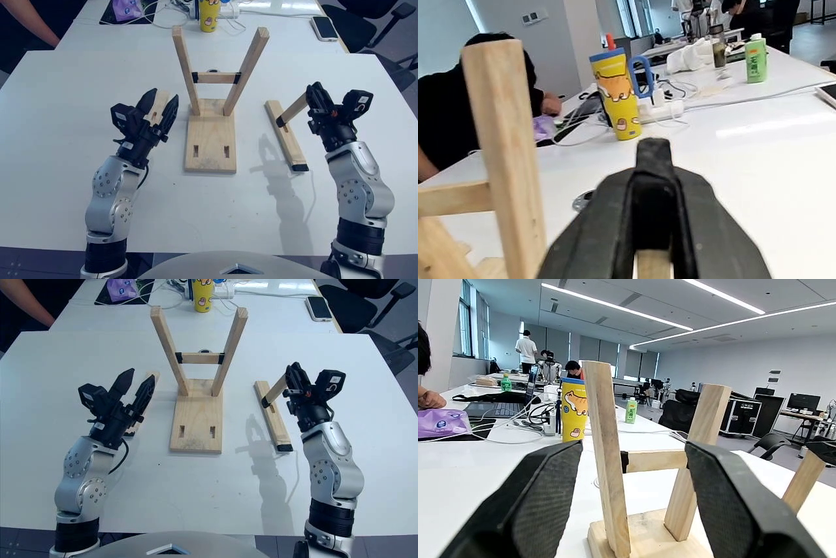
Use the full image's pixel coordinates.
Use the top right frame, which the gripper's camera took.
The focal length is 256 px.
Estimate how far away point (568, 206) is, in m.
0.420
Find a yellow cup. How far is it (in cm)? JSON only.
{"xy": [616, 91], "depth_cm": 59.3}
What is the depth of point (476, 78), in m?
0.152
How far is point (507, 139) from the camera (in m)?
0.169
